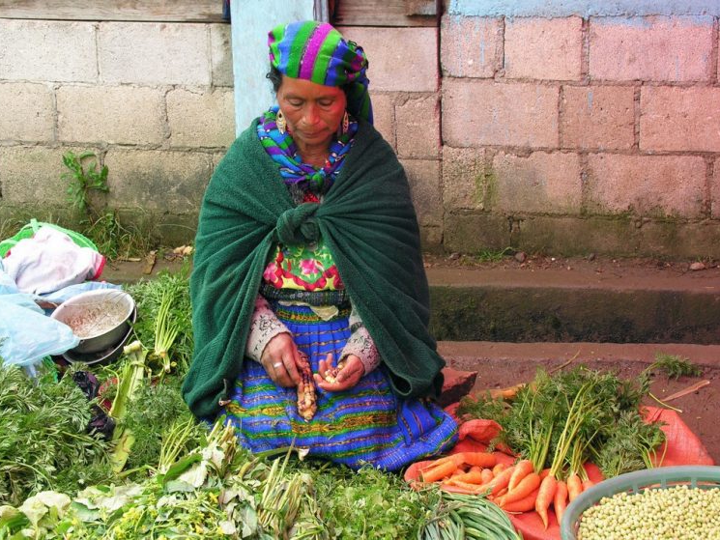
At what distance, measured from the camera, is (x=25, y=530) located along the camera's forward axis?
102 inches

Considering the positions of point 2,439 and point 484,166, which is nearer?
point 2,439

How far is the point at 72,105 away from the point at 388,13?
6.61ft

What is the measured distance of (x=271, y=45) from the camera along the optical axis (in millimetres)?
3114

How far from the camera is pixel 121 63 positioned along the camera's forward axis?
5625 millimetres

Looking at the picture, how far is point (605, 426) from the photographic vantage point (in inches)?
136

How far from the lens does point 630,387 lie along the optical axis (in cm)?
364

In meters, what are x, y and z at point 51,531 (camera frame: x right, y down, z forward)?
(-0.88, 0.75, 2.66)

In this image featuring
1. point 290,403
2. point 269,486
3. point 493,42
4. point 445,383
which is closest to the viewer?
point 269,486

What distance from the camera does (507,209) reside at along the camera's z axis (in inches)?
221

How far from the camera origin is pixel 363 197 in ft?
11.0

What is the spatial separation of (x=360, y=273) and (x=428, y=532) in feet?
3.13

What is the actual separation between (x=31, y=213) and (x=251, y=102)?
1.93 m

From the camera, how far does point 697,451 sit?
3.48 meters

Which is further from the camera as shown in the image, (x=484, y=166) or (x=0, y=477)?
(x=484, y=166)

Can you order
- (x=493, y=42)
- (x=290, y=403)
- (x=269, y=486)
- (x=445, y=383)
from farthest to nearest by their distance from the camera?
(x=493, y=42) > (x=445, y=383) > (x=290, y=403) > (x=269, y=486)

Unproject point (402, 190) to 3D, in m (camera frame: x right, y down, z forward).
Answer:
(0.16, -0.30, 3.50)

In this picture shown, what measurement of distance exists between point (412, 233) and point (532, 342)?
2.08 m

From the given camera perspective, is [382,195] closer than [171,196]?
Yes

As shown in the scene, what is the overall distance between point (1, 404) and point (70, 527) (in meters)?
0.67

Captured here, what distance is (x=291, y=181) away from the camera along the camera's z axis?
332 centimetres

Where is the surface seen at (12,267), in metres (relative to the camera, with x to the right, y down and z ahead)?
(-1.61, -0.01, 4.30)

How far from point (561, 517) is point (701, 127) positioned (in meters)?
3.25
